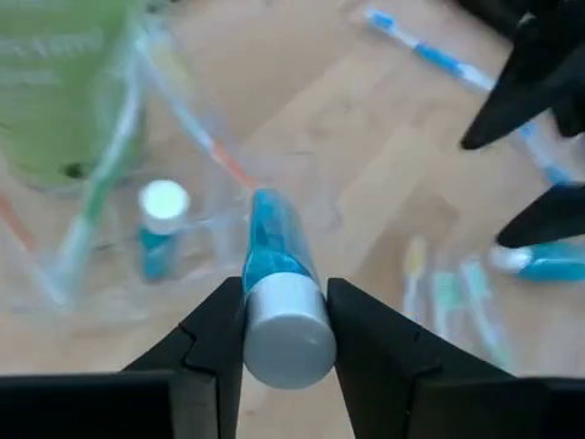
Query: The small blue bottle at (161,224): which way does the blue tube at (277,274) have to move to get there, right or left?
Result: Left
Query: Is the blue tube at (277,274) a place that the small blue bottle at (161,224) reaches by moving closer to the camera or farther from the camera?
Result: Closer
